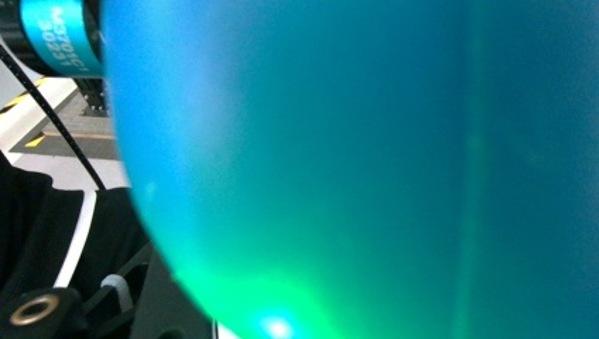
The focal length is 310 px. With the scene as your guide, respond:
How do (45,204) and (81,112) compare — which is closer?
(45,204)

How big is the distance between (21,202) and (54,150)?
1597 mm

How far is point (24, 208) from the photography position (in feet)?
1.107

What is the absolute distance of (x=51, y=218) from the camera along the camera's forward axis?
13.96 inches

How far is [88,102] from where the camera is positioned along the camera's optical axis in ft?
5.813

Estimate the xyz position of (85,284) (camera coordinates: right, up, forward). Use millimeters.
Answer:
(-234, -127, 334)

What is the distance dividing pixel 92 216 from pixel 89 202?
0.077ft

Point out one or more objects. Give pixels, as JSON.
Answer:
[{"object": "blue wall", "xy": [353, 163]}]

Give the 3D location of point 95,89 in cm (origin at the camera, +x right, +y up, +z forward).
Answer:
(-115.0, 44.8, 172.2)

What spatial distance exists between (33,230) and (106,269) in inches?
3.32

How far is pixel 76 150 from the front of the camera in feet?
1.316

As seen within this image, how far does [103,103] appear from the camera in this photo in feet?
5.790

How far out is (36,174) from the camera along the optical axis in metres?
0.385

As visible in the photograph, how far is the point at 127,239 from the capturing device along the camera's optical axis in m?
0.377

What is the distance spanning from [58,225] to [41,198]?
3.9 cm

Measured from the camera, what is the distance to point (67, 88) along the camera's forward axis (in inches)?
77.75

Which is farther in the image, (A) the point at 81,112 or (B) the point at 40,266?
(A) the point at 81,112
